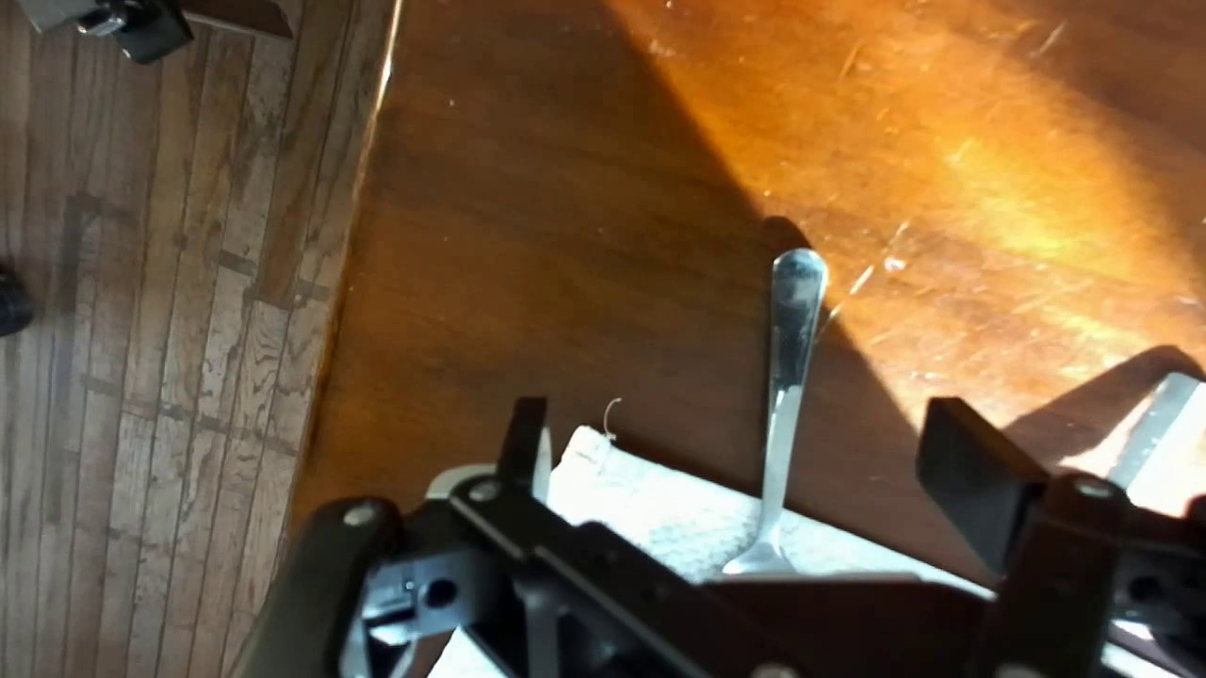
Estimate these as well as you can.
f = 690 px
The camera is 7.1 inches above the work surface.
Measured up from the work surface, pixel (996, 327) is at 0.0 inches.
